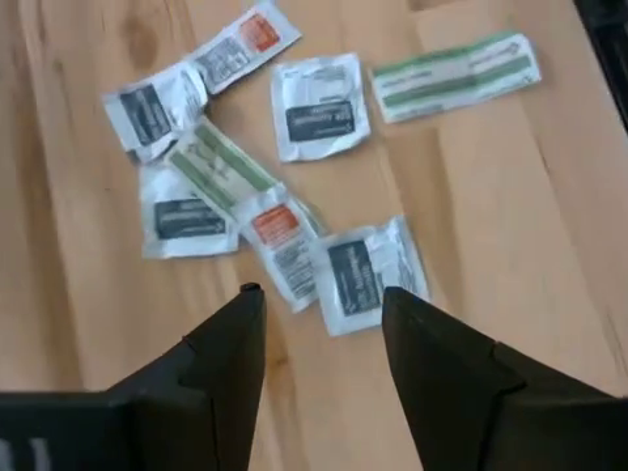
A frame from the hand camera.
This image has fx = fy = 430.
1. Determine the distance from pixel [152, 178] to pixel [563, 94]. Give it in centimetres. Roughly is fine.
~23 centimetres
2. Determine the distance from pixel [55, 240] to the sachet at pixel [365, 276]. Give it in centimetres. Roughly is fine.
~16 centimetres
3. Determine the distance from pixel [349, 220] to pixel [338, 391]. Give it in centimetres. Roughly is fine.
~9 centimetres
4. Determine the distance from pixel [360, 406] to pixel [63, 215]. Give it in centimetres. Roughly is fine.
~18 centimetres
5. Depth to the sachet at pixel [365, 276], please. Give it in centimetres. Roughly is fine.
Its depth is about 22 centimetres.
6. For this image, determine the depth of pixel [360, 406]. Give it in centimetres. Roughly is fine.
21 centimetres from the camera.
